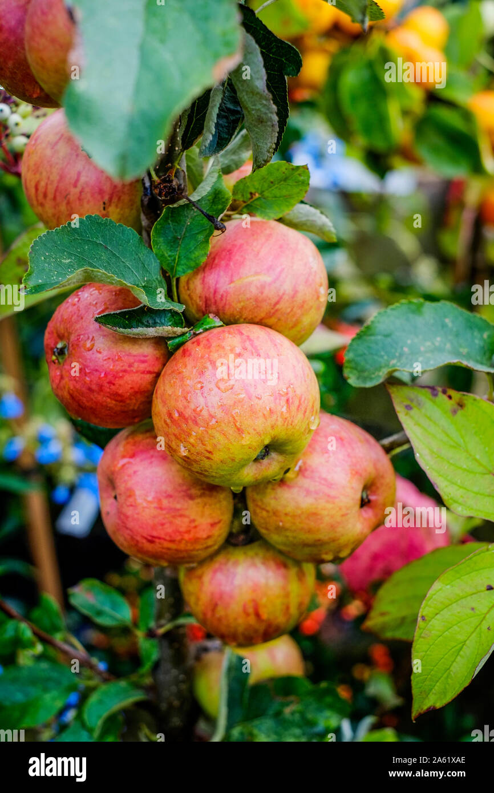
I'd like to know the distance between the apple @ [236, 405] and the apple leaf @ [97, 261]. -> 8.4 centimeters
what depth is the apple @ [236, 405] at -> 36.4 centimeters
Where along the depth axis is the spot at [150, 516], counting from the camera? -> 40.8 centimeters
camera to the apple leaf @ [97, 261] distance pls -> 37.3 centimeters
